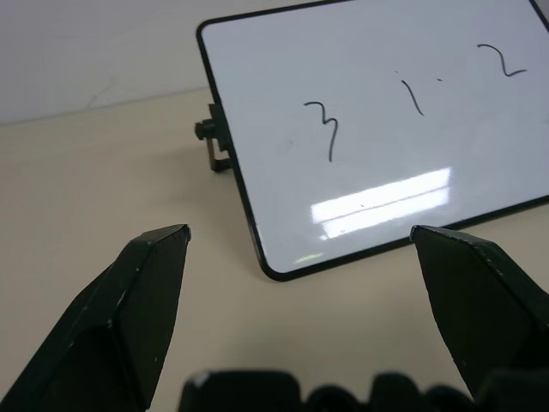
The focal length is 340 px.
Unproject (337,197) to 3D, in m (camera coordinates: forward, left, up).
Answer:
(0.231, -0.043, 0.007)

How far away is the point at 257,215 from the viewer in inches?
8.68

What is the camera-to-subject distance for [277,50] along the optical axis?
0.255 metres

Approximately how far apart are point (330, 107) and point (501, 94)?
134 mm

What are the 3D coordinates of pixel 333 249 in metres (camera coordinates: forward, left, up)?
(0.224, -0.038, -0.027)

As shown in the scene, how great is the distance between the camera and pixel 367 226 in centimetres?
22.9

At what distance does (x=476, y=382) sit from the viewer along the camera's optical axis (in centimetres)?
7.2

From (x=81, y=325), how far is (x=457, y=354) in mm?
81

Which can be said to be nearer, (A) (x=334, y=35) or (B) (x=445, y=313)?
(B) (x=445, y=313)

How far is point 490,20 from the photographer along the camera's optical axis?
0.883 ft

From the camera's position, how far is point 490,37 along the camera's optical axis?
26.7 centimetres

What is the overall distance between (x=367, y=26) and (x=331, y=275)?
0.197 meters

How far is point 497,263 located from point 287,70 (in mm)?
217

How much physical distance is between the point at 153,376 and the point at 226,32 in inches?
9.87

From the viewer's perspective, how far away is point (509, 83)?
0.845 feet

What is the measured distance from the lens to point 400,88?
0.253 metres

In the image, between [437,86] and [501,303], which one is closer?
[501,303]

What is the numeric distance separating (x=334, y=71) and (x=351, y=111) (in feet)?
0.114

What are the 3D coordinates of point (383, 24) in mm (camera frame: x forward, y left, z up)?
(266, -87, 147)

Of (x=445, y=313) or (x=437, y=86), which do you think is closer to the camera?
(x=445, y=313)

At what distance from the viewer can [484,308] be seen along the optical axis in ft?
0.230
